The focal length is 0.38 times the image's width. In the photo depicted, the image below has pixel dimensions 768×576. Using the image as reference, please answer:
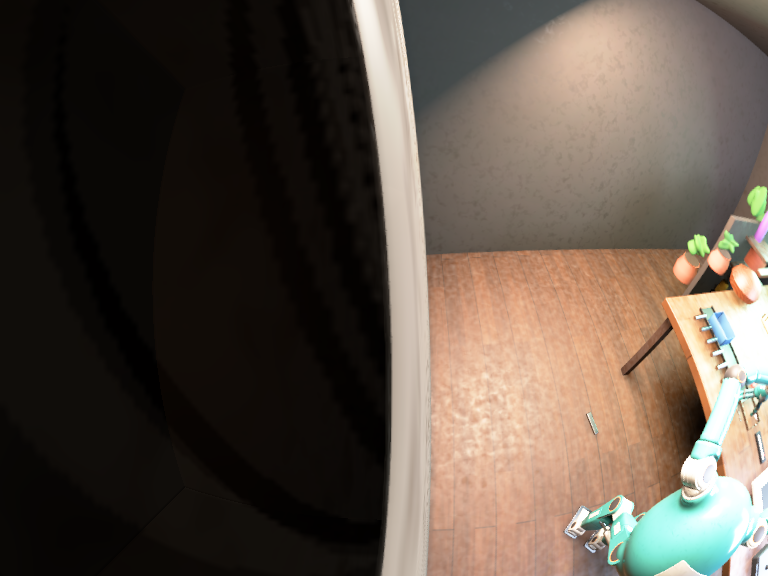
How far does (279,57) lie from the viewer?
11.0 cm

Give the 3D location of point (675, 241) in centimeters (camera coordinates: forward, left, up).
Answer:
(215.2, -331.9, 52.9)

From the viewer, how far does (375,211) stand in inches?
14.89

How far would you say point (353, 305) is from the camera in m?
0.246

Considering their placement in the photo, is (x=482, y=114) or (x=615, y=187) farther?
(x=615, y=187)

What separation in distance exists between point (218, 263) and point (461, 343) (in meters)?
2.083

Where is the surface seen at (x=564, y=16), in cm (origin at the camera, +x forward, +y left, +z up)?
(102.1, -112.7, 169.5)

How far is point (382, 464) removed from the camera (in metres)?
0.333

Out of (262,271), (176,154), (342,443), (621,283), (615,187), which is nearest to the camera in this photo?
(176,154)

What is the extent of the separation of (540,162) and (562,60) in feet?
2.665

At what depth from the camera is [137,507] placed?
1.42 inches

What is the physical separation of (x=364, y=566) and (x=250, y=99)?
37.1 centimetres

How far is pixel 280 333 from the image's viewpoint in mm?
120

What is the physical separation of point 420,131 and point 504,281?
1.378 meters

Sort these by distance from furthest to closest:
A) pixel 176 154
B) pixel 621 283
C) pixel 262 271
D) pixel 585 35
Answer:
pixel 621 283, pixel 585 35, pixel 262 271, pixel 176 154

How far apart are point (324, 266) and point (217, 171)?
0.345 feet

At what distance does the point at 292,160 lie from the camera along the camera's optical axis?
0.442 ft

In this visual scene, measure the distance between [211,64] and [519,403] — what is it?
2.021 meters

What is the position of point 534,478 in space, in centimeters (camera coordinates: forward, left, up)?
(132.5, -88.6, -112.2)

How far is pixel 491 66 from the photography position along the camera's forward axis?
4.612 ft

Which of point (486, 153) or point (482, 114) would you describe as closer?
point (482, 114)

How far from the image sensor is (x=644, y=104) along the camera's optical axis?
128.9cm

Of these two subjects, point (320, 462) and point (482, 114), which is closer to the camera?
point (320, 462)
